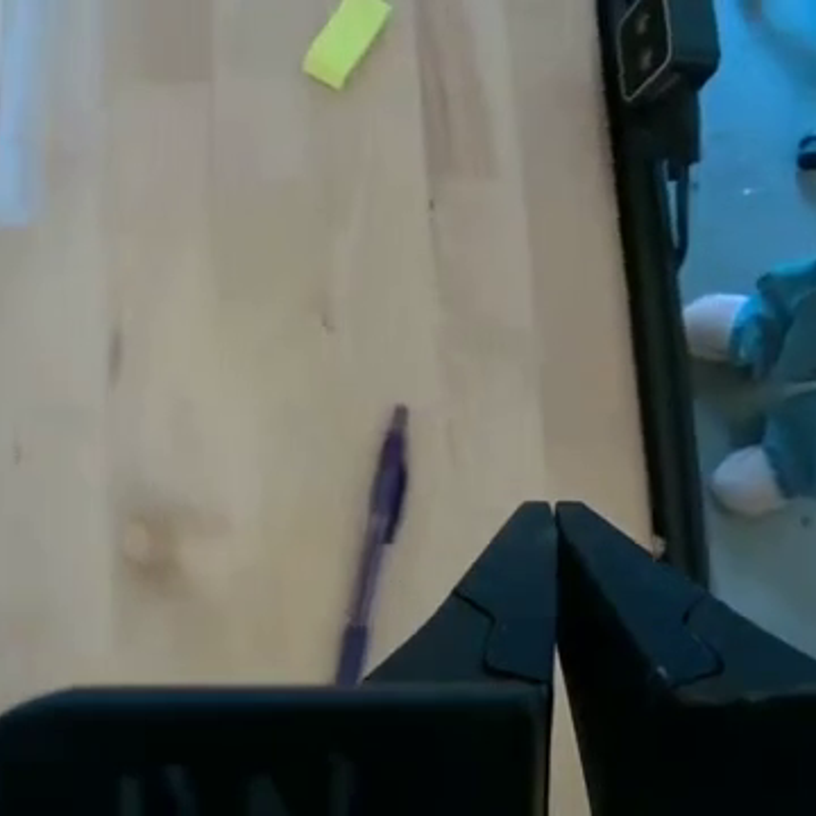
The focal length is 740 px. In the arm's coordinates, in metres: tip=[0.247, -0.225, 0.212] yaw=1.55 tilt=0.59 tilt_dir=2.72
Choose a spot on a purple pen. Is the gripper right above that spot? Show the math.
Purple pen: at (377, 533)
Spot straight below the gripper: (374, 551)
Offset right in the image ≈ 0.002 m
Offset up in the image ≈ 0.008 m
Image right, in the arm's axes = (cos(yaw), sin(yaw)) = (cos(1.55), sin(1.55)) = (0.021, 1.000)
Image up, in the arm's axes = (-sin(yaw), cos(yaw)) = (-1.000, 0.021)
Move = offset right * image right + offset up * image up = 0.002 * (0.021, 1.000) + 0.008 * (-1.000, 0.021) = (-0.008, 0.002) m
New position = tip + move = (0.247, -0.225) + (-0.008, 0.002) = (0.239, -0.223) m
Length of the move = sqrt((-0.008)^2 + 0.002^2) = 0.008 m
Lined up (within 0.02 m)? 0.008 < 0.02, so yes
